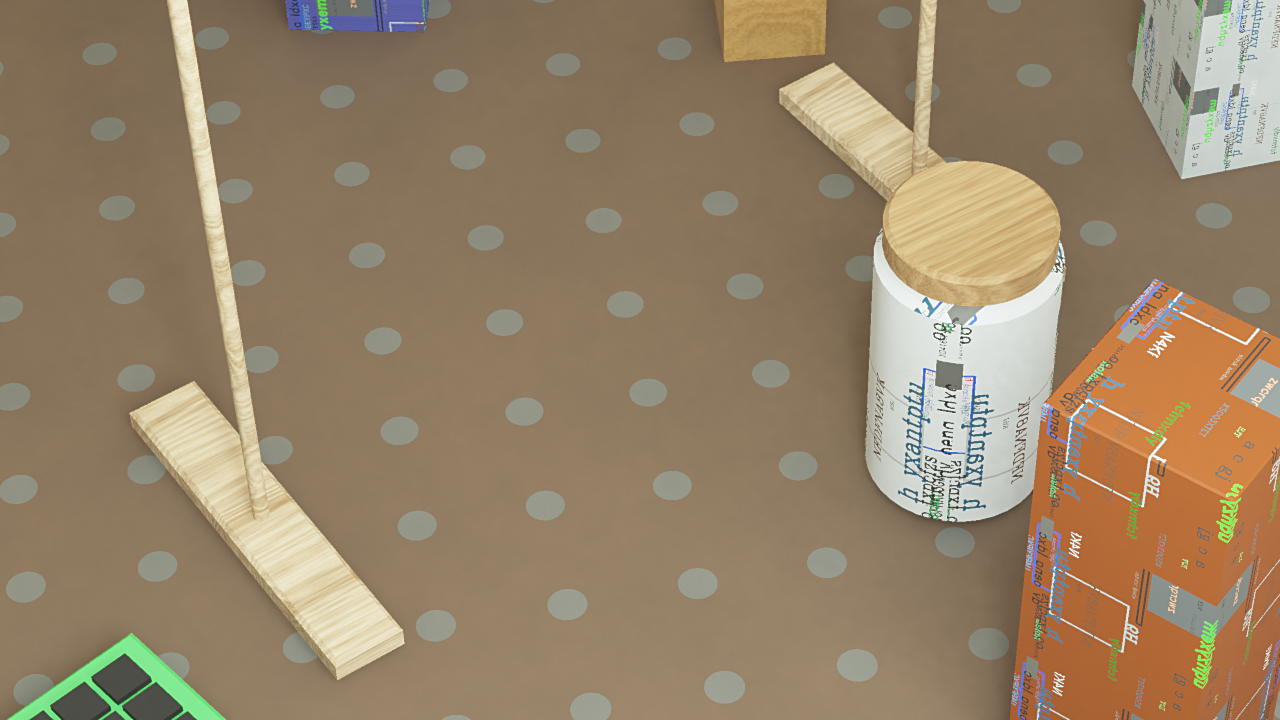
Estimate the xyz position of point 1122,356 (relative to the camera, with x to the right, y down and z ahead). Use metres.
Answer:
(0.158, -0.001, 1.065)

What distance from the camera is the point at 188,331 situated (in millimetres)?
1361

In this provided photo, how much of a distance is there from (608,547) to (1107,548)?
260mm

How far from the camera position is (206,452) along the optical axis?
1.298m

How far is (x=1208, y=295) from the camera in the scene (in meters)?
1.363

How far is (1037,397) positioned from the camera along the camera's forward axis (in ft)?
4.067

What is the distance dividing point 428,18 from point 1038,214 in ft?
1.293

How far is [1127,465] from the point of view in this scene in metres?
1.044

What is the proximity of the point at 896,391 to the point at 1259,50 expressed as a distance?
251 mm

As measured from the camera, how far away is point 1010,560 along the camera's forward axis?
4.157ft

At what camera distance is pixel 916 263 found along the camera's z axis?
3.895ft

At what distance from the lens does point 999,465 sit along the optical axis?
1.253m

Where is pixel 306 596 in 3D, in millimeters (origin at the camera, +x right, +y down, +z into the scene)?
(-128, 91, 1247)

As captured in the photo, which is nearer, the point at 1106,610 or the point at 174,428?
the point at 1106,610

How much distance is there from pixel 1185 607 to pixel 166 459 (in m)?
0.436

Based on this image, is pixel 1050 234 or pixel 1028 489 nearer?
pixel 1050 234

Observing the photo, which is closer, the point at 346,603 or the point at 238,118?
the point at 346,603
